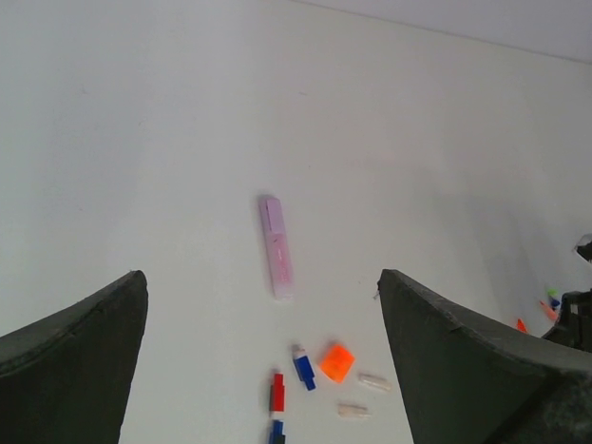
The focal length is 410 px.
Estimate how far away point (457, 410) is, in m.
0.089
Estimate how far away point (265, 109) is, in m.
0.530
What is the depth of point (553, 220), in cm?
61.2
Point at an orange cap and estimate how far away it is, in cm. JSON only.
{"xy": [338, 360], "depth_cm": 42.6}
